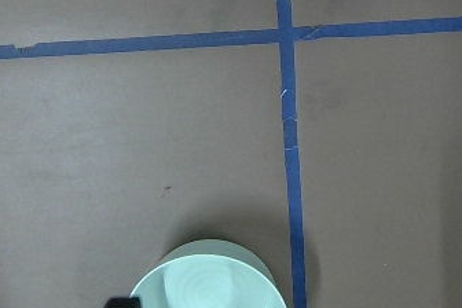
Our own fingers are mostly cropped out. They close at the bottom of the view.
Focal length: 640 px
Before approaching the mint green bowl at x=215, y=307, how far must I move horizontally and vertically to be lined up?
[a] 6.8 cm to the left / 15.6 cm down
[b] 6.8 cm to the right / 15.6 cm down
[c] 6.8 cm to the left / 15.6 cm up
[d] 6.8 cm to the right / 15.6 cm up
[a] 6.8 cm to the left / 15.6 cm down
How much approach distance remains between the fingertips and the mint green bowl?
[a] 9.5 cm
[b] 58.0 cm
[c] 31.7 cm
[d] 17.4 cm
[c] 31.7 cm
